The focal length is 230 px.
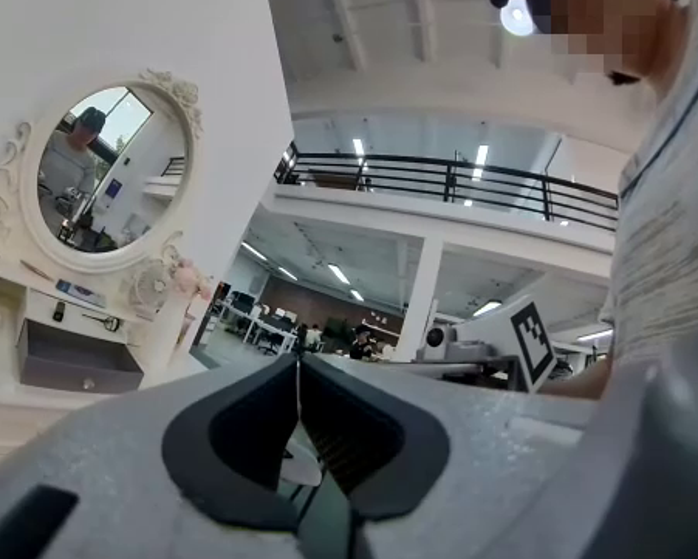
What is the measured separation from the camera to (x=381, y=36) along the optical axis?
3188 mm

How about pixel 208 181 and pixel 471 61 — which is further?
pixel 471 61

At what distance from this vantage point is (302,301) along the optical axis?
5.253 meters

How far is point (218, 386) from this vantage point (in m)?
0.071

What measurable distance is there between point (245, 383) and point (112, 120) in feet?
2.809

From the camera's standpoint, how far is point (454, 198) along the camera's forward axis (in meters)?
3.115

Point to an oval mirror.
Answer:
(107, 169)

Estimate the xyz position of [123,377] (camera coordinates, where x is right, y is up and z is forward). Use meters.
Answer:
(-0.444, -0.227, 0.338)

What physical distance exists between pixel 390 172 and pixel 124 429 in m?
3.884

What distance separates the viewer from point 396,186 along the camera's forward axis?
11.161 feet

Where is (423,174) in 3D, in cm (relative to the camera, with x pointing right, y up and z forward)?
(118.1, 155.6, 336.3)

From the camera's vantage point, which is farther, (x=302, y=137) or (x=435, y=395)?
(x=302, y=137)

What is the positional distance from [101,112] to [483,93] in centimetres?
534.6

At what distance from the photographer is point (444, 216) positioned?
2706mm

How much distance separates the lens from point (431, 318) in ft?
8.296

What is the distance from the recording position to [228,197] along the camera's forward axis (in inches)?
35.08

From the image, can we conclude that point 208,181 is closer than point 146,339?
No

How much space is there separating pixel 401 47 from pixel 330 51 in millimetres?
1495
